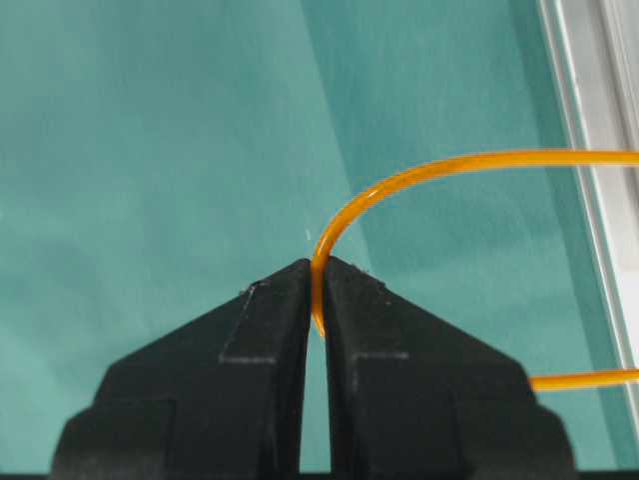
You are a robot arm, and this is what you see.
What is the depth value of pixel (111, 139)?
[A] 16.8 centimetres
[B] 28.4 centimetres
B
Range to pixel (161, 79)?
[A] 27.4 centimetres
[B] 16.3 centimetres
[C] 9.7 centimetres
A
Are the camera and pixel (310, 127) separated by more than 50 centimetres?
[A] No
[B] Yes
A
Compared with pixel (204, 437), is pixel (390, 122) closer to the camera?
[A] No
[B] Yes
A
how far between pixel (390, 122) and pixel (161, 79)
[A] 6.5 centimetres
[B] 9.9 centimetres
B
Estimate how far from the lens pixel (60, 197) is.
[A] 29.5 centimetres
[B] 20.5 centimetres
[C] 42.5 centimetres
A
